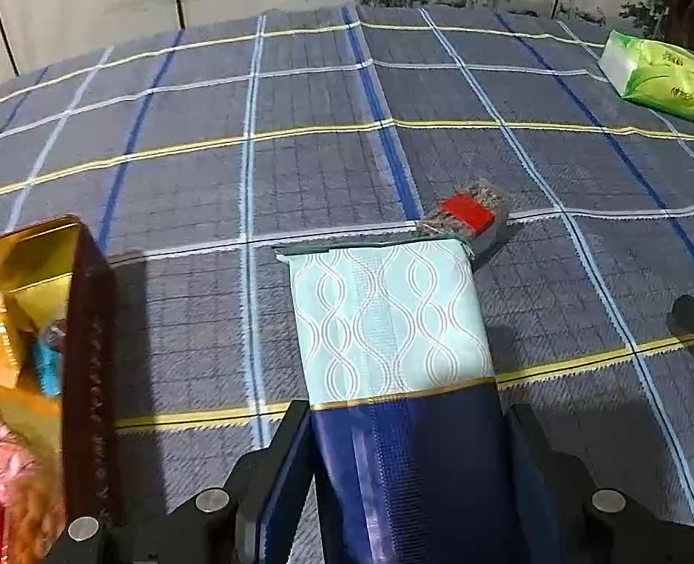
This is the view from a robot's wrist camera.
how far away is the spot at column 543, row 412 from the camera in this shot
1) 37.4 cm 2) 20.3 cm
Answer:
2
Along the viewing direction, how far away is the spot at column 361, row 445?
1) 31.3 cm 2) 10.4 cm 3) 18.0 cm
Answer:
2
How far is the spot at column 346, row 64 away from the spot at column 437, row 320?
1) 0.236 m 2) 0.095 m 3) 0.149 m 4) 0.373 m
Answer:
4
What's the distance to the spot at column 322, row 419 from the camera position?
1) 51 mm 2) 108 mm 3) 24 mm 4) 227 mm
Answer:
2
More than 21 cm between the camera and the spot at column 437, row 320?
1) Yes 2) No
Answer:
2
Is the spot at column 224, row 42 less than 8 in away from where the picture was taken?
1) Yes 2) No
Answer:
2
